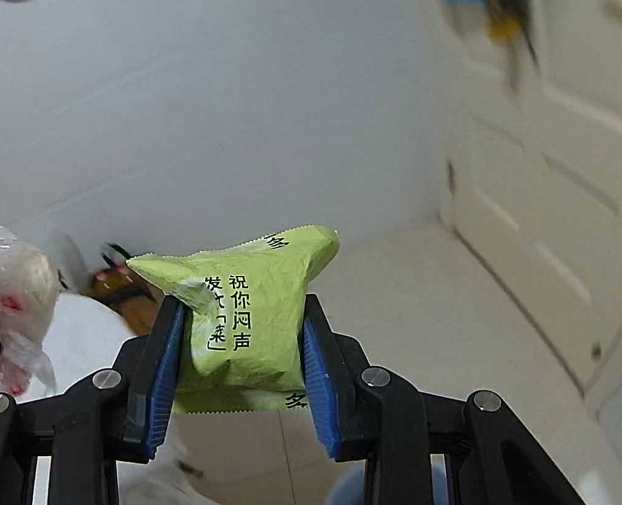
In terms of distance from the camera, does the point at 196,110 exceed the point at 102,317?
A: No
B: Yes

B

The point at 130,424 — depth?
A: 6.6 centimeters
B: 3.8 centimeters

A

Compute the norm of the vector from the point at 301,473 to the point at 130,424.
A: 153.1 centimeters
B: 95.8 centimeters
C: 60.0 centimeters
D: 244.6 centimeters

B

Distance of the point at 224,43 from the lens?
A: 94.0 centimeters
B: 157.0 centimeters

A

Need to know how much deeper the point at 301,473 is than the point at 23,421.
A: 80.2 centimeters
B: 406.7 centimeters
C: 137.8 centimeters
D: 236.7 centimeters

A

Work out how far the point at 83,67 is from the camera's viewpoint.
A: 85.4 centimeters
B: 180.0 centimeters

A

